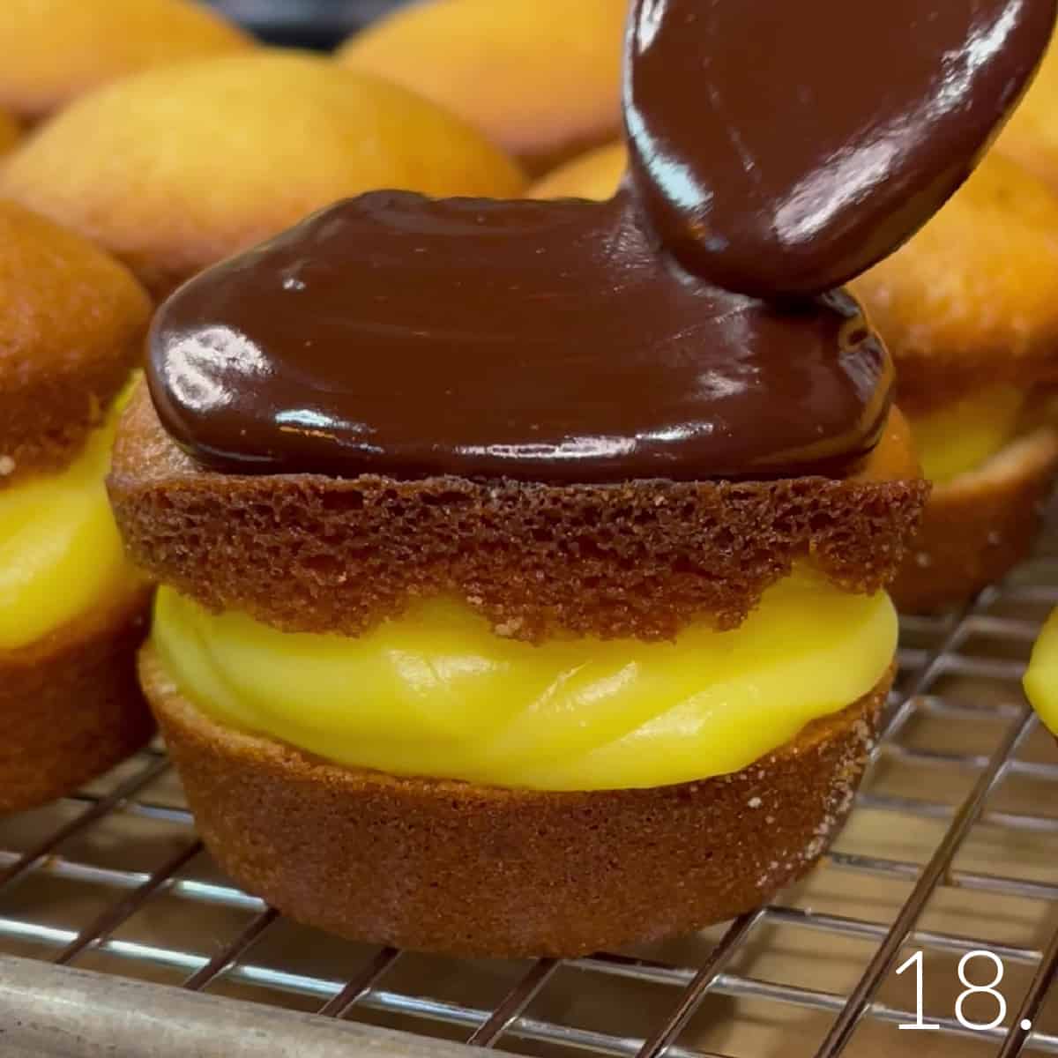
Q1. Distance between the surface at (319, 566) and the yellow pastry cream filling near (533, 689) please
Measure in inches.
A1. 0.9

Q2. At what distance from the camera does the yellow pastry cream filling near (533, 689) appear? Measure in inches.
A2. 8.2

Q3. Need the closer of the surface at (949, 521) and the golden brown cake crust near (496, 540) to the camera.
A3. golden brown cake crust near (496, 540)

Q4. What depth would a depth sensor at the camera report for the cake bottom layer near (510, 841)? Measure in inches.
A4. 8.3

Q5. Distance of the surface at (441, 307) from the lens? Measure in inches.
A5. 8.1

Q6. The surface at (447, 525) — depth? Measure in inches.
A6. 7.8

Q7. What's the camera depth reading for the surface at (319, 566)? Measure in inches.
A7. 8.1

